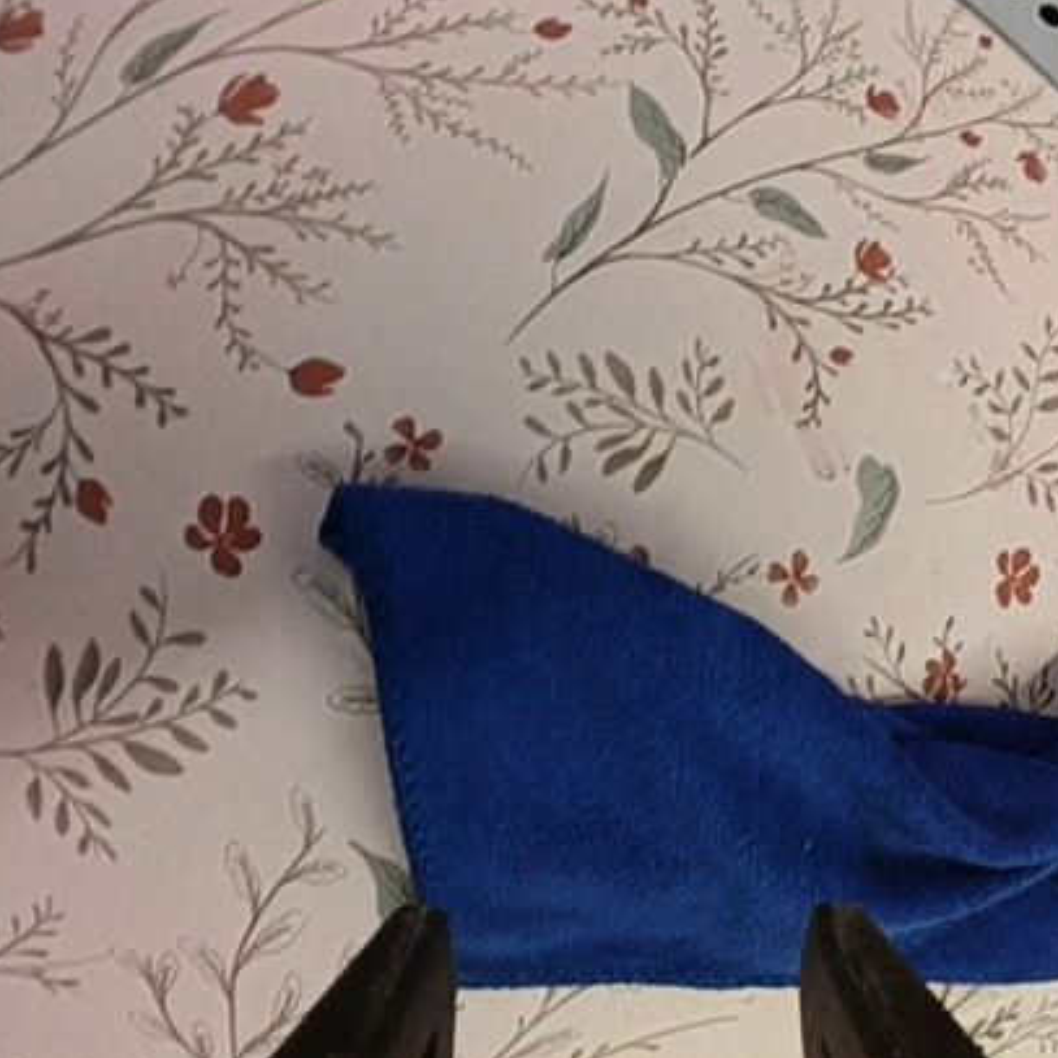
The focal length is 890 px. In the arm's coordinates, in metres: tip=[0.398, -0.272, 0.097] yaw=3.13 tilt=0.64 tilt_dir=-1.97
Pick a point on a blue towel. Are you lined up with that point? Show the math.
Blue towel: pixel (638, 791)
Spot straight below the gripper: (524, 813)
Error right in the picture ~ 0.022 m
Error up in the picture ~ 0.004 m
Picture right, in the arm's axes = (cos(yaw), sin(yaw)) = (cos(3.13), sin(3.13)) = (-1.000, 0.012)
Picture up, in the arm's axes = (-sin(yaw), cos(yaw)) = (-0.012, -1.000)
Move = error right * picture right + error up * picture up = 0.022 * (-1.000, 0.012) + 0.004 * (-0.012, -1.000) = (-0.022, -0.004) m
New position = tip + move = (0.398, -0.272) + (-0.022, -0.004) = (0.376, -0.276) m
Length of the move = sqrt((-0.022)**2 + (-0.004)**2) = 0.022 m
Lined up (within 0.02 m)? 0.022 >= 0.02, so no
